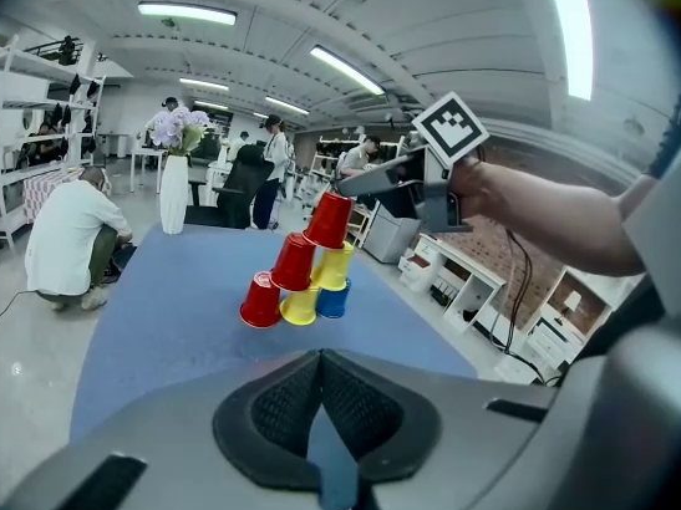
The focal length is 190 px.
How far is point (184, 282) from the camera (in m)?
0.324
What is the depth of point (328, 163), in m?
4.246
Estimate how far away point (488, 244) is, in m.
2.016
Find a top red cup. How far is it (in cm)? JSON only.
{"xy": [331, 219], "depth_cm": 27.8}
